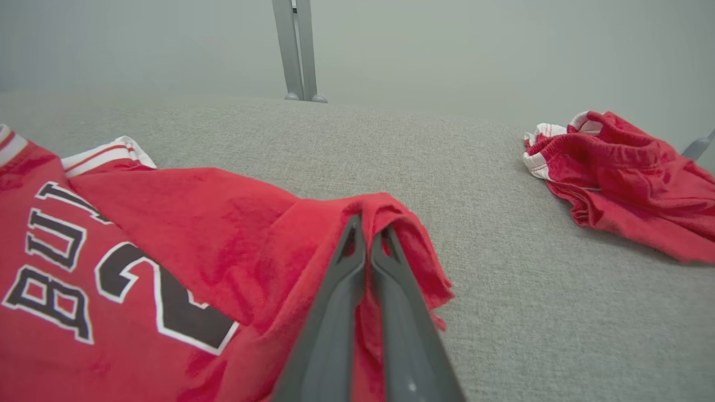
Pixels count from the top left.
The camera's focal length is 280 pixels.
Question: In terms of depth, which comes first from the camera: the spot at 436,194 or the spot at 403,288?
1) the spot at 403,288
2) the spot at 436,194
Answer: 1

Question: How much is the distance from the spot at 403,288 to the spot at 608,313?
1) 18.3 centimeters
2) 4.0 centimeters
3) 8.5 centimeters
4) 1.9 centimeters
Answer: 1

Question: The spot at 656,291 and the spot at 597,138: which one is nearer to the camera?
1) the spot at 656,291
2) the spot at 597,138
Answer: 1

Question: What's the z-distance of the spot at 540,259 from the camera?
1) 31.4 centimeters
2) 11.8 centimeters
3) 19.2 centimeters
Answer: 3

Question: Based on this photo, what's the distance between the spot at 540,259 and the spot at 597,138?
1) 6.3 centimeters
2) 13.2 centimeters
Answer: 2

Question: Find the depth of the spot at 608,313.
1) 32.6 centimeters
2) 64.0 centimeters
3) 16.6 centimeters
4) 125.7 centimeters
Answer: 3

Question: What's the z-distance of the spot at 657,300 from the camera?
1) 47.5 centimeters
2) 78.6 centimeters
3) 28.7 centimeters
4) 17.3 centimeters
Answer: 4

